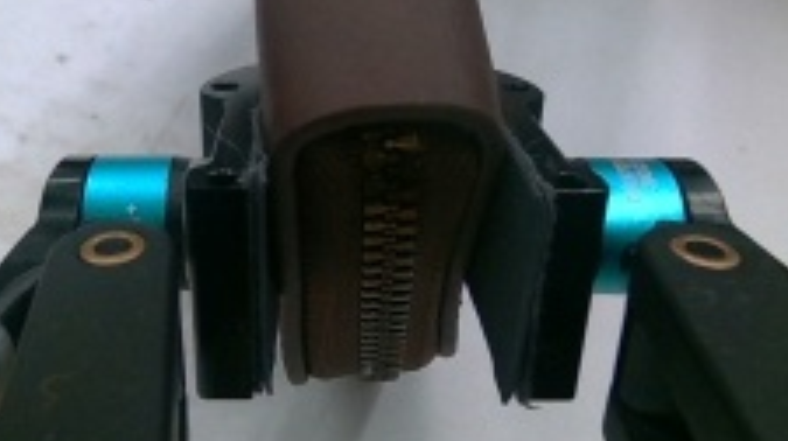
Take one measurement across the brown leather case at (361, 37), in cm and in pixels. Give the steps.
True size ~ 2.5 cm
Edges: (262, 43), (482, 30)
Size in the image = sqrt((482 - 262)**2 + (43 - 30)**2) = 220 px
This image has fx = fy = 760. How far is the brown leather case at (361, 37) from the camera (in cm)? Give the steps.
Distance from the camera = focal length * true size / size in the image = 760 * 2.5 / 220 = 8.6 cm
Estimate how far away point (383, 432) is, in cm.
14.1
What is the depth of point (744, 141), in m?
0.203
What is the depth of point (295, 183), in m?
0.086
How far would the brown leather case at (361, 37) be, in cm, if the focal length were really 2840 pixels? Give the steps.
Distance from the camera = focal length * true size / size in the image = 2840 * 2.5 / 220 = 32.3 cm
